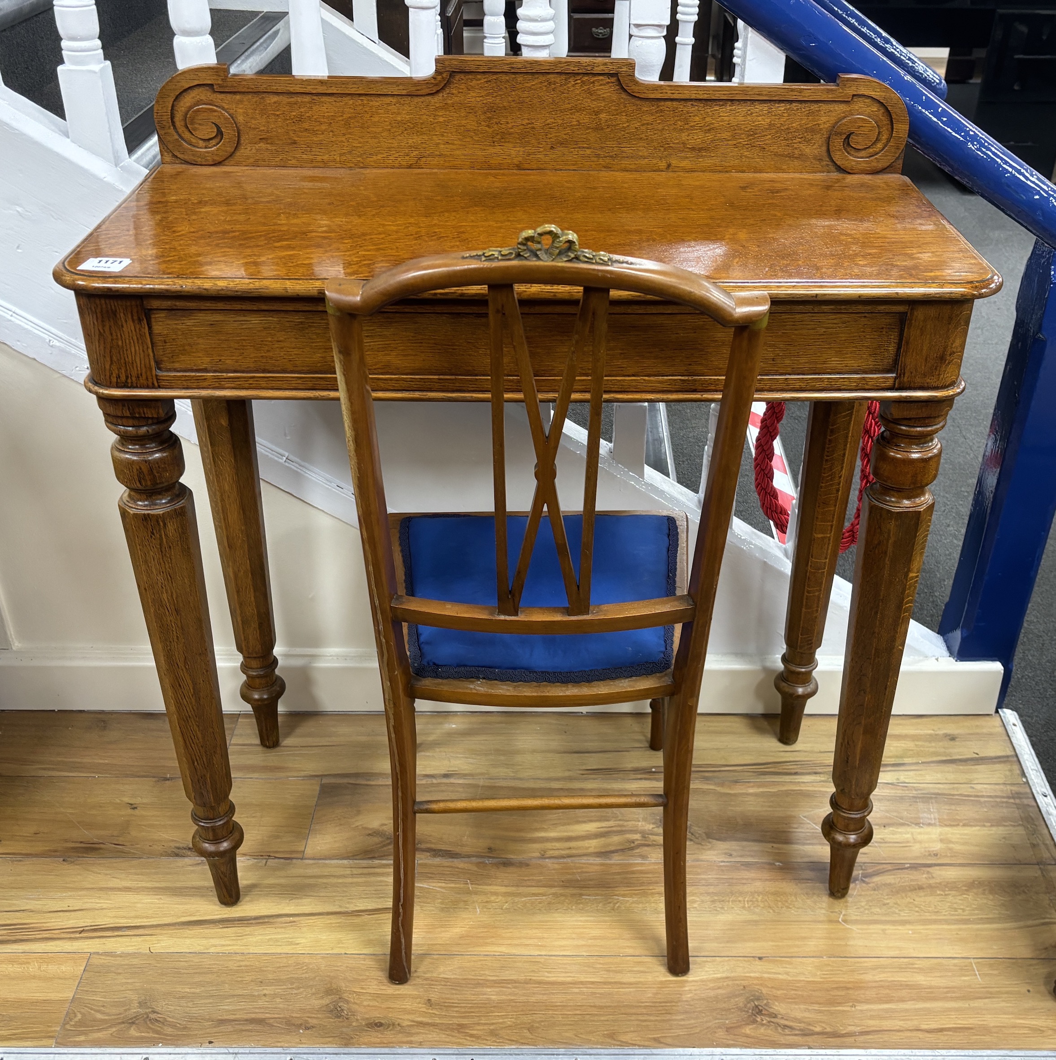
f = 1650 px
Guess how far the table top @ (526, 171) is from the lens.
212 centimetres
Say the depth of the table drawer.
182 centimetres
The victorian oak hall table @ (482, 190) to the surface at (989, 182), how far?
64 centimetres
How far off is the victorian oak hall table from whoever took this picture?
203 centimetres
